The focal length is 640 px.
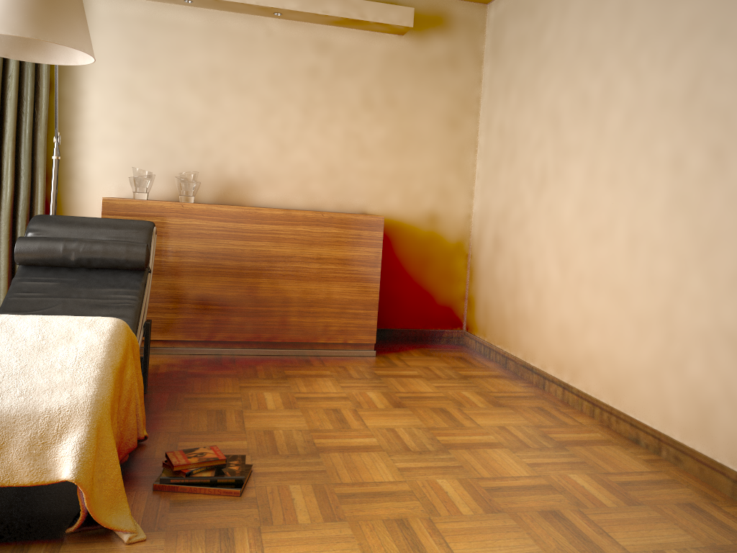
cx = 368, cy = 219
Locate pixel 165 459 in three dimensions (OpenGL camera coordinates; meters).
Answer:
(-0.72, -0.85, -2.26)

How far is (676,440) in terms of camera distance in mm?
2552

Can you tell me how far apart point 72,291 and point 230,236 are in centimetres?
111

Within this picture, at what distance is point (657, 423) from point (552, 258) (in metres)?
1.10

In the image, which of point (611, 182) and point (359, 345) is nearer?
point (611, 182)

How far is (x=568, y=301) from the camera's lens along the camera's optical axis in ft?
11.0

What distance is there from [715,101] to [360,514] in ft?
6.55

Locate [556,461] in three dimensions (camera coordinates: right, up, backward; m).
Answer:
(0.74, -0.95, -2.49)

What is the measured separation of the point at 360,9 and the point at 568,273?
7.04 feet

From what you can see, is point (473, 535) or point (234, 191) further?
point (234, 191)

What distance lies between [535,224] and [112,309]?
2.35m

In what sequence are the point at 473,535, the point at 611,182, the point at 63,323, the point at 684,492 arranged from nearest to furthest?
the point at 473,535 → the point at 63,323 → the point at 684,492 → the point at 611,182

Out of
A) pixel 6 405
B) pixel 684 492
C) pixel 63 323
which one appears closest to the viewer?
pixel 6 405

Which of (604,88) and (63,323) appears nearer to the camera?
(63,323)

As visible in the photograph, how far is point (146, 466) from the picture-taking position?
2.19 meters

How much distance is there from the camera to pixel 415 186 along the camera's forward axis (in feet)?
14.9

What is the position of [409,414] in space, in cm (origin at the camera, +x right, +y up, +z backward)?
(19, -90, -295)

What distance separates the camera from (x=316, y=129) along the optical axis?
14.3 ft

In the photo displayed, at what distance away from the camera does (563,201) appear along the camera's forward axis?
3.47m

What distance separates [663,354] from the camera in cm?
265

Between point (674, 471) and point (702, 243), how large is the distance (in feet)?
2.93

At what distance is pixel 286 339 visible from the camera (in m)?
3.90

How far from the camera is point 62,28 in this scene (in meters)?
2.13
